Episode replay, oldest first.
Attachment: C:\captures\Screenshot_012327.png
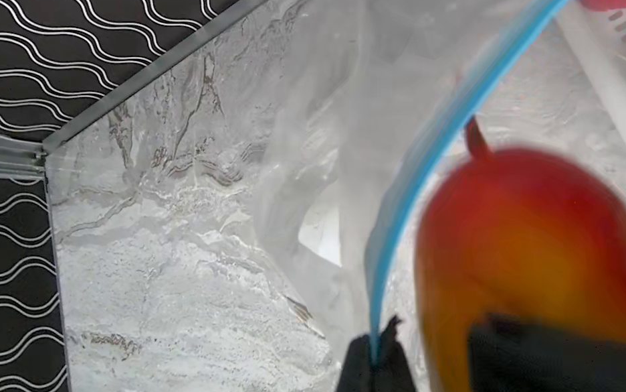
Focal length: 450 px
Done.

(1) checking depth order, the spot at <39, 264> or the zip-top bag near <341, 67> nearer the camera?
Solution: The zip-top bag near <341, 67>.
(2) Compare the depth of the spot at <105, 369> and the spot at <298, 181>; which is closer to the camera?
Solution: The spot at <298, 181>.
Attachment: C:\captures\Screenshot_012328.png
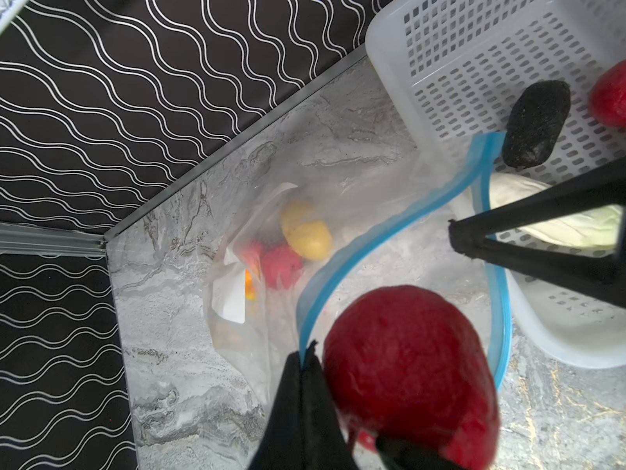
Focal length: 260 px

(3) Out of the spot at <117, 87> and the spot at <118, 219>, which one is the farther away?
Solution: The spot at <118, 219>.
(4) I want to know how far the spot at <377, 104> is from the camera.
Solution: 37.3 cm.
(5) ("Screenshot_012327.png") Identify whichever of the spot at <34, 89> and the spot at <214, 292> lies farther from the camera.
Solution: The spot at <34, 89>.
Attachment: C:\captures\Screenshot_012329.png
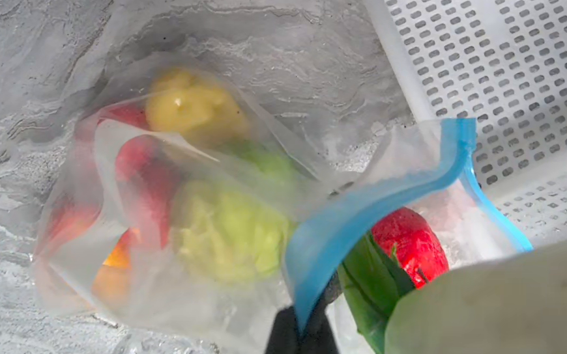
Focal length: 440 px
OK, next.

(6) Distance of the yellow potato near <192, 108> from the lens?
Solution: 34.5 cm.
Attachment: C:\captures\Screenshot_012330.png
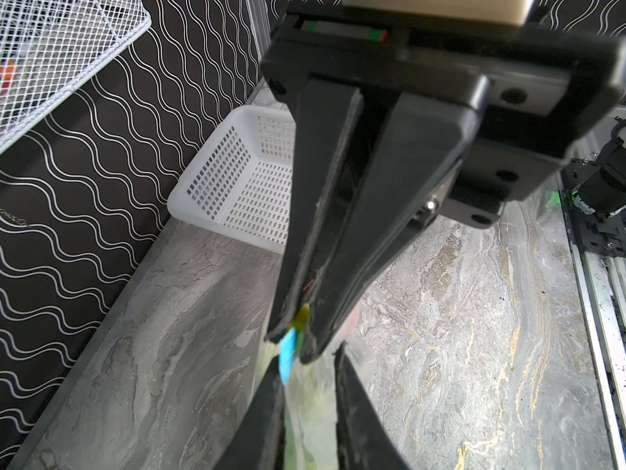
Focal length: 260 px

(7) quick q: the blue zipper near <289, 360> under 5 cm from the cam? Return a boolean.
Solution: False
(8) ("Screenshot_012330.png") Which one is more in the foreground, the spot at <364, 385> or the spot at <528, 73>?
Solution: The spot at <528, 73>.
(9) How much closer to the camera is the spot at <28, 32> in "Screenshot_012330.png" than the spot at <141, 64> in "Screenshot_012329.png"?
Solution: 18.8 cm.
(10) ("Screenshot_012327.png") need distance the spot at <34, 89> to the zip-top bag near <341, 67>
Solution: 37.7 cm.
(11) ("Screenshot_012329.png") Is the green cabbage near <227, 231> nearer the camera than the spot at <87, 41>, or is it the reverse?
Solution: The green cabbage near <227, 231>.
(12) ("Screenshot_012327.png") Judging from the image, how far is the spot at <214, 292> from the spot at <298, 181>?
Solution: 12.9 cm.
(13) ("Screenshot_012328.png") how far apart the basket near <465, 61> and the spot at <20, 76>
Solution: 53.5 cm.
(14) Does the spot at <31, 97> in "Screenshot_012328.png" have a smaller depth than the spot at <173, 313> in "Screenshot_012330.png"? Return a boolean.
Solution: True
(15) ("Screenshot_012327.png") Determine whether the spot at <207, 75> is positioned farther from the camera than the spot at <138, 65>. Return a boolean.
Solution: False
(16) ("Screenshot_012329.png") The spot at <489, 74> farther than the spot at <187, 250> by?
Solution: 5.1 cm.
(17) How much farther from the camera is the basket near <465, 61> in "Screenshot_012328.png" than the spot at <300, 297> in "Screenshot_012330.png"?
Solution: 24.2 cm.
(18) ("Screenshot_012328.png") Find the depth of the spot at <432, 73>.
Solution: 34.3 cm.
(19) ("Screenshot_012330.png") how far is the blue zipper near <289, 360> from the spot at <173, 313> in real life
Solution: 42.7 cm.
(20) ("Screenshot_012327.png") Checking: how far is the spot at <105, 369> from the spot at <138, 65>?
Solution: 31.4 cm.
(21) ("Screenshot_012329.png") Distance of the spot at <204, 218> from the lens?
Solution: 31.3 cm.
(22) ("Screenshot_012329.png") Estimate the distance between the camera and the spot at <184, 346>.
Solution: 38.9 cm.
